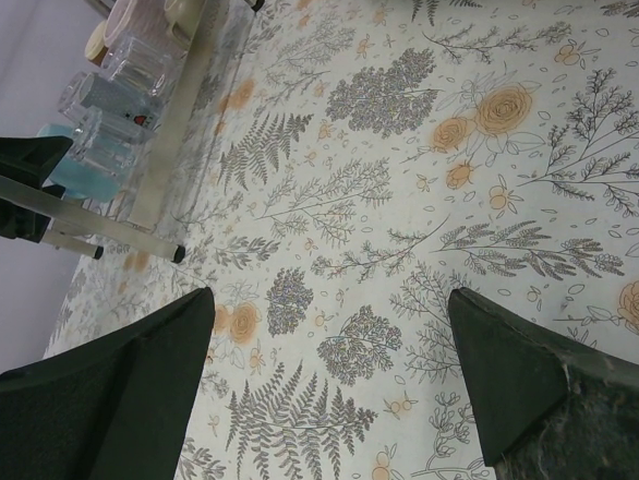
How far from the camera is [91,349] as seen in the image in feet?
0.306

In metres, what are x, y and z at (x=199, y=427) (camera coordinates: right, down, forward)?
(-0.113, 0.177, 0.403)

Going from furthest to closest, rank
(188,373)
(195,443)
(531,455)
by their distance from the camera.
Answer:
(195,443) > (188,373) > (531,455)

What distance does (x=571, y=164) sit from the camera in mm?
254

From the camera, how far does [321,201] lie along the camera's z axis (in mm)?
395

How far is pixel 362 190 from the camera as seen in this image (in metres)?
0.364

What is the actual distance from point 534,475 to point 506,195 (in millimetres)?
220

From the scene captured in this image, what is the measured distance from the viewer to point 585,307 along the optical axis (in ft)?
0.737

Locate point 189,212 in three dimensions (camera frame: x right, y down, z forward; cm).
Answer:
(-16.7, -3.6, 55.6)

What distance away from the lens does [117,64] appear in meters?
0.512

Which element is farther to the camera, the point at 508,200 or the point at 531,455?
the point at 508,200

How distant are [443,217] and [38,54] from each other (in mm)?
806

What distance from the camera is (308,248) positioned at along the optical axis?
1.264 feet

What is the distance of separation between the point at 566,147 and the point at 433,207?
0.307 ft

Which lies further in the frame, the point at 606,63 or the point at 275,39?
the point at 275,39

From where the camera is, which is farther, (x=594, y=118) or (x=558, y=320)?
(x=594, y=118)

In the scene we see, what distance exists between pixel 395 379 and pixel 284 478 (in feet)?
0.395

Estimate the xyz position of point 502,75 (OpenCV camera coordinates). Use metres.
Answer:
(0.135, -0.121, 0.309)

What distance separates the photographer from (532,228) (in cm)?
25.8

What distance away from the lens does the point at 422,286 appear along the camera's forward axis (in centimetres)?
29.5

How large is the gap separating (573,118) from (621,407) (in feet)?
0.840

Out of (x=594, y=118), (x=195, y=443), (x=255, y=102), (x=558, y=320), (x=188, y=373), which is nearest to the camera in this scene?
(x=188, y=373)
